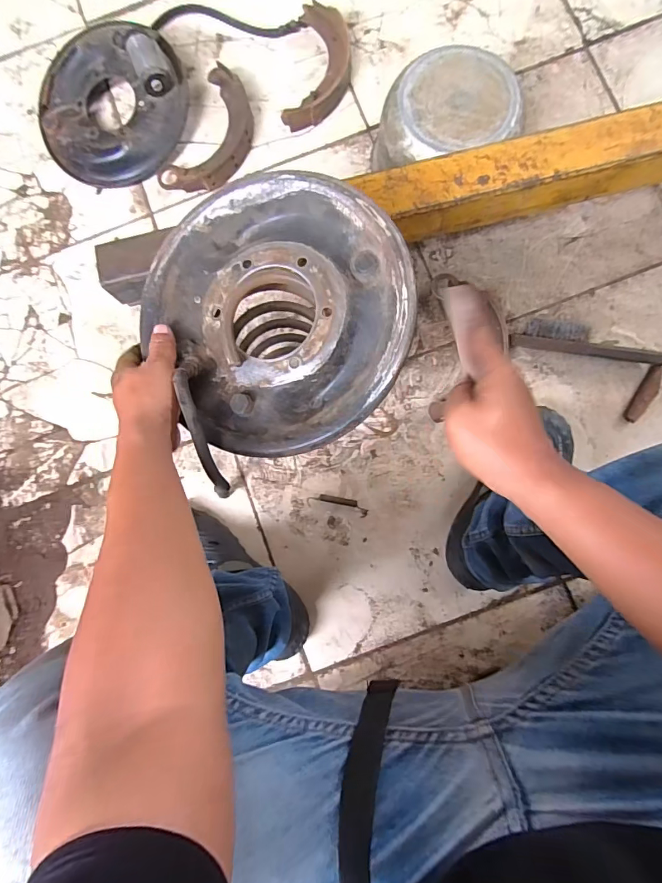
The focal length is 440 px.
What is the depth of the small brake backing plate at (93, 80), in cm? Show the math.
Edges: (113, 20), (113, 188)
Actual span across the view ≈ 28.5 cm
Span in the image = 188 − 20 = 168 px
Depth = focal length × actual span ÷ span in the image = 440 × 28.5 ÷ 168 = 74.6 cm
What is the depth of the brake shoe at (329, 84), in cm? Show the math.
Edges: (320, 4), (295, 132)
Actual span across the view ≈ 22.7 cm
Span in the image = √((320 − 295)² + (132 − 4)²) = 130 px
Depth = focal length × actual span ÷ span in the image = 440 × 22.7 ÷ 130 = 76.8 cm
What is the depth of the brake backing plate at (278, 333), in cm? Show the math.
Edges: (142, 354), (391, 222)
Actual span across the view ≈ 26.8 cm
Span in the image = √((391 − 142)² + (354 − 222)²) = 282 px
Depth = focal length × actual span ÷ span in the image = 440 × 26.8 ÷ 282 = 41.8 cm
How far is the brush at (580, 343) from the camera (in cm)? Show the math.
Edges: (510, 332), (661, 352)
Actual span across the view ≈ 23.7 cm
Span in the image = √((661 − 510)² + (352 − 332)²) = 152 px
Depth = focal length × actual span ÷ span in the image = 440 × 23.7 ÷ 152 = 68.6 cm
